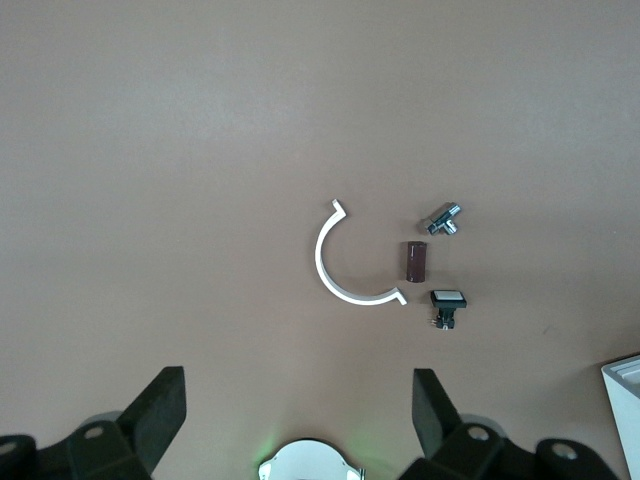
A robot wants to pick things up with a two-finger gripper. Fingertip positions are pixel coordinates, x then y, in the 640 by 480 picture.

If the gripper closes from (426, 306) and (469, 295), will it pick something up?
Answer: Yes

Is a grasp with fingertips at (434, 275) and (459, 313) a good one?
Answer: No

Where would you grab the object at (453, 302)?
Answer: [[430, 310], [469, 305]]

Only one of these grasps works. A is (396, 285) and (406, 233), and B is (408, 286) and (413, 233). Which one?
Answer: B

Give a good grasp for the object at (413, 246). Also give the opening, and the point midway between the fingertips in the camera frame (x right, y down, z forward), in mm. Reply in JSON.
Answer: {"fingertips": [[400, 260], [430, 261]], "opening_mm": 47, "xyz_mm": [148, 26, 622]}

